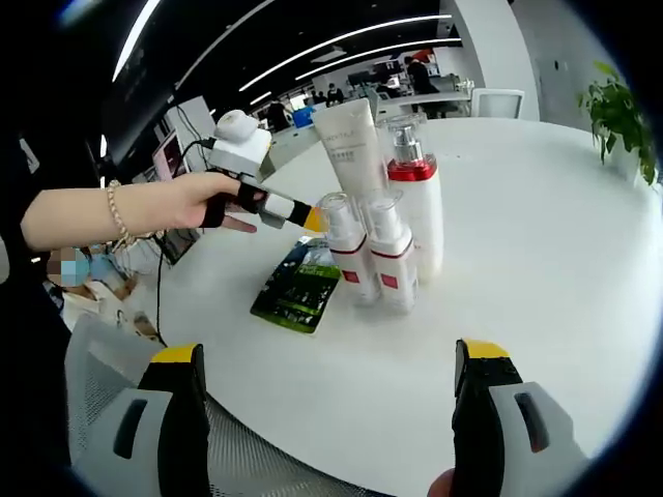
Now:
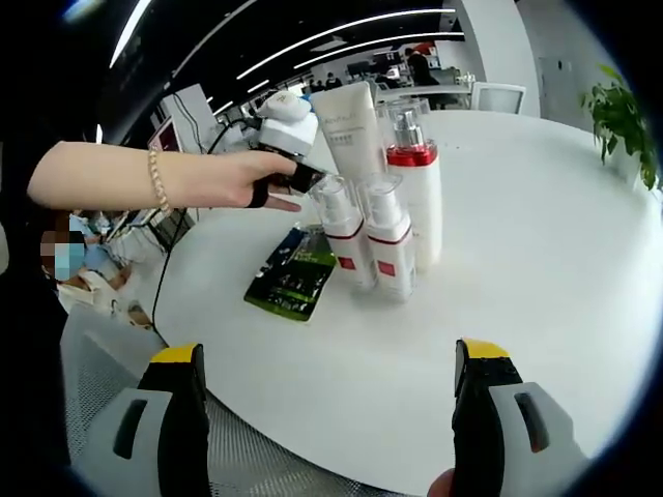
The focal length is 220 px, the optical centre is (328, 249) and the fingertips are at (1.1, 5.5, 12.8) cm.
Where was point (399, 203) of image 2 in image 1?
[400, 218]
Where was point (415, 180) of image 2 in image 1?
[416, 194]
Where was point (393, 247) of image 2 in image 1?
[395, 261]
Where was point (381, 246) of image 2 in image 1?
[384, 260]
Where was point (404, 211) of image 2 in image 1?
[405, 226]
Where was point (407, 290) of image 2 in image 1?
[410, 301]
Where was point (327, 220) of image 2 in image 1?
[331, 235]
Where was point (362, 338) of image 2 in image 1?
[366, 348]
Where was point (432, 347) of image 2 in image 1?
[435, 356]
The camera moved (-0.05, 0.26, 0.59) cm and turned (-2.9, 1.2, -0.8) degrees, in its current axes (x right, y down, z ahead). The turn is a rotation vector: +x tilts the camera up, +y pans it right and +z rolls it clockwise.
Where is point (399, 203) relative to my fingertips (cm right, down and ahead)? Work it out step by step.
Same point in image 1: (400, 218)
Lens distortion: small
With the camera's turn undone = (400, 218) rotated by (2.9, -1.2, 0.8) degrees = (396, 208)
Disparity in y = 208 - 203 = 5 px, too small to triangulate
Estimated depth: about 13.9 cm
Right of the camera: about 4.7 cm
Down from the camera: about -3.1 cm
From the fingertips = (right, down, depth) - fingertips = (4.7, -3.1, 13.9) - (1.1, 5.5, 12.8) = (3.6, -8.6, 1.1) cm
Would closing now pinch that exact spot? no
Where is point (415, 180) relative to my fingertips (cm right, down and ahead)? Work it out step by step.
Same point in image 1: (416, 194)
Lens distortion: small
With the camera's turn undone = (416, 194) rotated by (2.9, -1.2, 0.8) degrees = (413, 184)
Disparity in y = 184 - 180 = 4 px, too small to triangulate
Estimated depth: about 15.4 cm
Right of the camera: about 6.7 cm
Down from the camera: about -5.3 cm
From the fingertips = (right, down, depth) - fingertips = (6.7, -5.3, 15.4) - (1.1, 5.5, 12.8) = (5.6, -10.8, 2.6) cm
Would closing now pinch that exact spot? no
